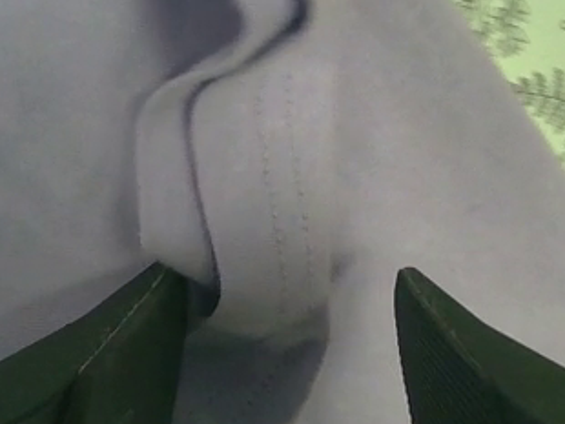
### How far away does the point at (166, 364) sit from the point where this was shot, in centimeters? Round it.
13cm

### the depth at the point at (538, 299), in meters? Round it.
0.19m

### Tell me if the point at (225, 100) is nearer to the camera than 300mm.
yes

